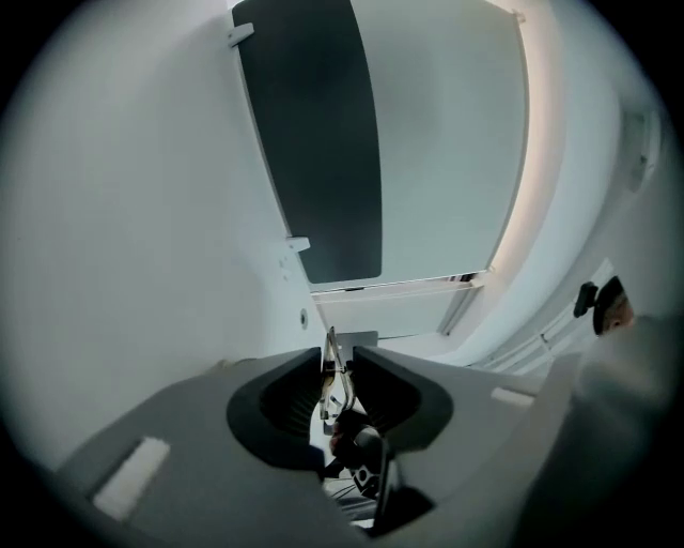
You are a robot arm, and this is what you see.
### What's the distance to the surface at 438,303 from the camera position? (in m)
~1.063 m

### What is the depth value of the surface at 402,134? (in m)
~0.387 m

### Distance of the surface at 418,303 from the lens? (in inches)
~41.4 in

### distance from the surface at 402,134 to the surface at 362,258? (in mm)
~408 mm

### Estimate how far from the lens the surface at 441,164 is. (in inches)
~17.2 in

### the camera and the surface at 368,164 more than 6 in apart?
Yes

